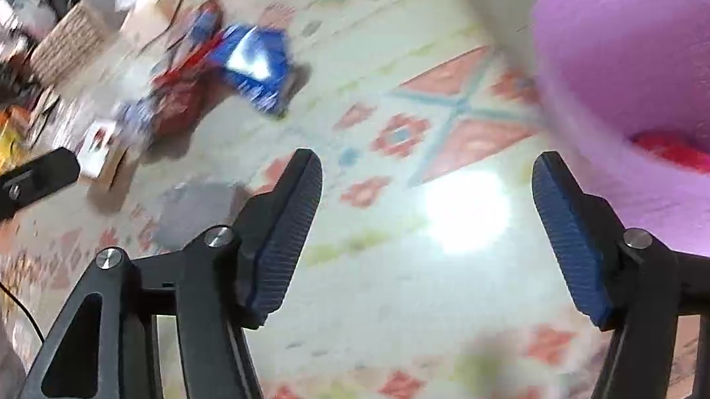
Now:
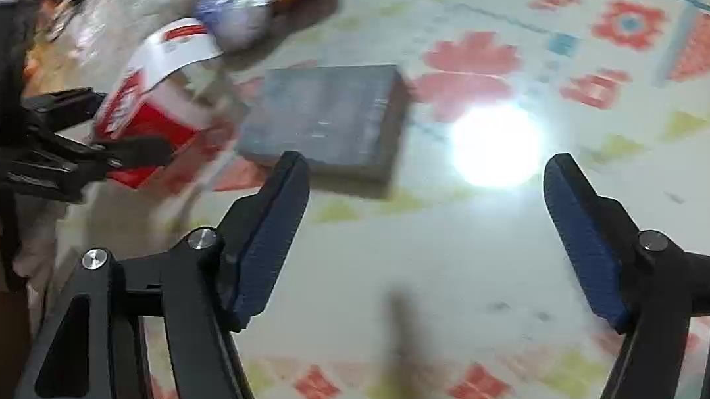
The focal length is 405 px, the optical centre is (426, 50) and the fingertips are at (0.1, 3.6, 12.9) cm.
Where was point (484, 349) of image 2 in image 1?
[287, 373]
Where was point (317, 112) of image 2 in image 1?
[192, 218]
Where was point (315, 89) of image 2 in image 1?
[191, 202]
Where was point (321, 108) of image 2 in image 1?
[194, 216]
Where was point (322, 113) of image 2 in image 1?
[194, 219]
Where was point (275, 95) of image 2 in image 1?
[165, 208]
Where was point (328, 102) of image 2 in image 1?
[198, 211]
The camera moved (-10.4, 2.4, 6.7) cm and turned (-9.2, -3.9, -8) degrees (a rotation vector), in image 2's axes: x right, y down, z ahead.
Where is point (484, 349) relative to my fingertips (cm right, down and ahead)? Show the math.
Same point in image 1: (287, 373)
Lens distortion: too large to triangulate
Depth ~ 11.5 cm
Right of the camera ~ 2.1 cm
Down from the camera ~ 10.7 cm
From the fingertips = (right, down, depth) - fingertips = (2.1, 10.7, 11.5) - (0.1, 3.6, 12.9) = (2.0, 7.1, -1.4) cm
Would the fingertips close on that exact spot? no
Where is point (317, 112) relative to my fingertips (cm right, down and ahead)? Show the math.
Same point in image 1: (192, 218)
Lens distortion: too large to triangulate
Depth ~ 19.0 cm
Right of the camera ~ -5.3 cm
Down from the camera ~ 3.0 cm
From the fingertips = (right, down, depth) - fingertips = (-5.3, 3.0, 19.0) - (0.1, 3.6, 12.9) = (-5.4, -0.6, 6.1) cm
Would the fingertips close on that exact spot? no
